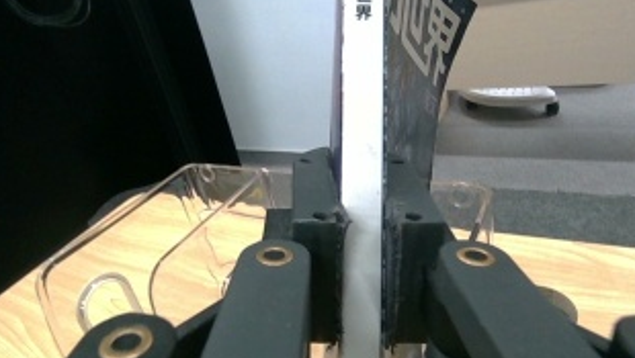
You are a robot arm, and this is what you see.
How far does the camera sit from the rack at column 152, row 240? No need to be exact. Spell it out.
=> Three hundred thirty-five millimetres.
Which of these two is further from the camera: the spot at column 375, row 264, the spot at column 263, row 101?
=> The spot at column 263, row 101.
Find the distance between the spot at column 533, row 228 and the camera. No need to be exact. Spell it out.
=> One thousand two hundred eighty-five millimetres.
The spot at column 277, row 260 is how far from the camera? No need to be exact. Spell it out.
=> Seventy-four millimetres.
Estimate the camera's range to the spot at column 468, row 269. No need to be exact. Spell it out.
=> Seventy millimetres.
